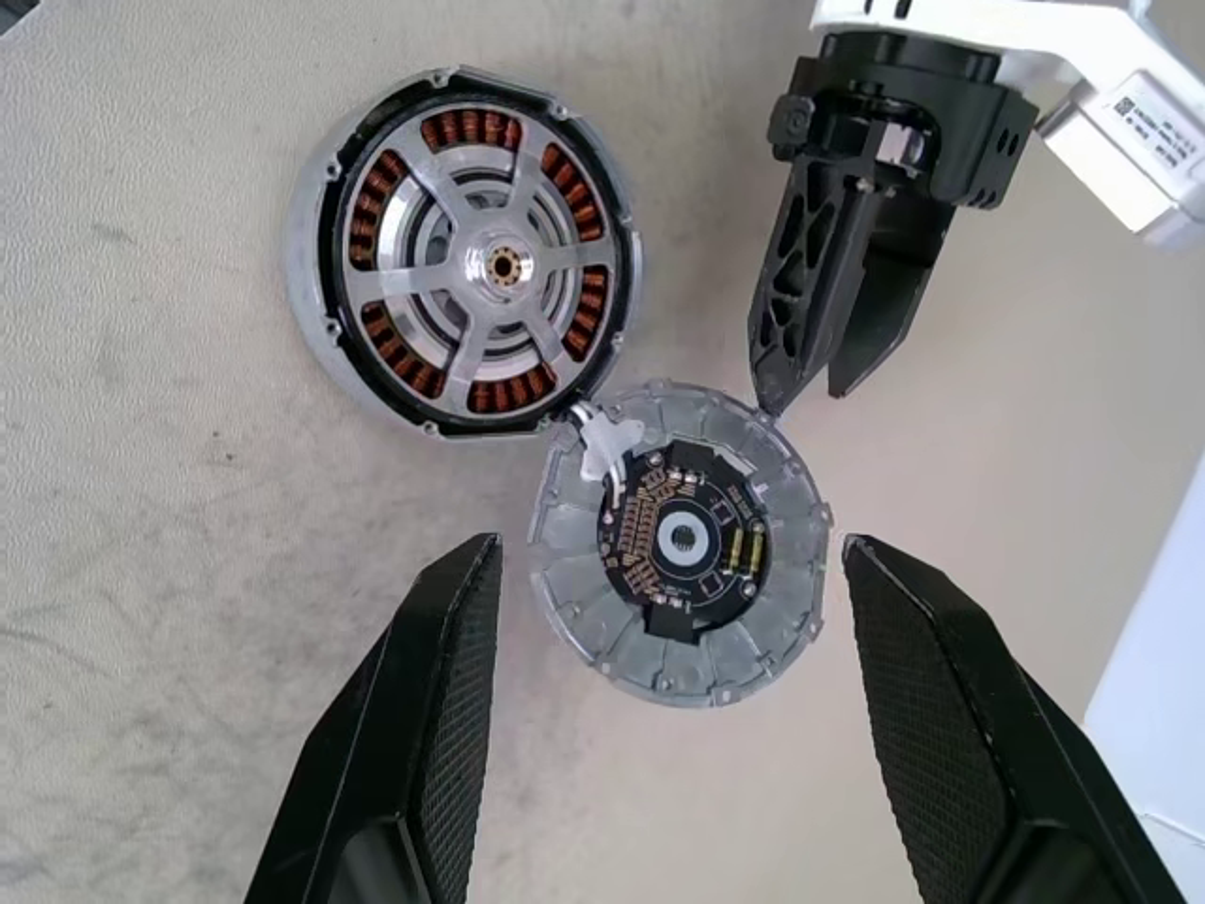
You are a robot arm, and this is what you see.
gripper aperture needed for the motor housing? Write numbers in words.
ninety-two millimetres
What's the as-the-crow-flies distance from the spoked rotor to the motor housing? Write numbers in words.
thirty-nine millimetres
